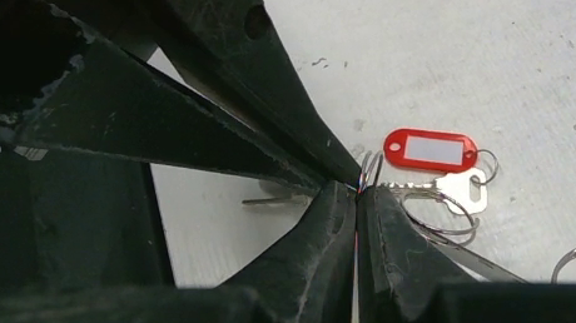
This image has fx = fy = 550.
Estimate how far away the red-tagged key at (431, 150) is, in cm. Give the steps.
Real span ~ 4.8 cm
Edge pixels: (383, 145), (475, 156)
Span in pixels = sqrt((475 - 383)**2 + (156 - 145)**2) = 93 px
Distance from the camera = focal length * real span / span in pixels = 550 * 4.8 / 93 = 28.4 cm
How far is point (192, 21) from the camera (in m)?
0.103
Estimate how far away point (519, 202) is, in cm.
27.3
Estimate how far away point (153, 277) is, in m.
0.275
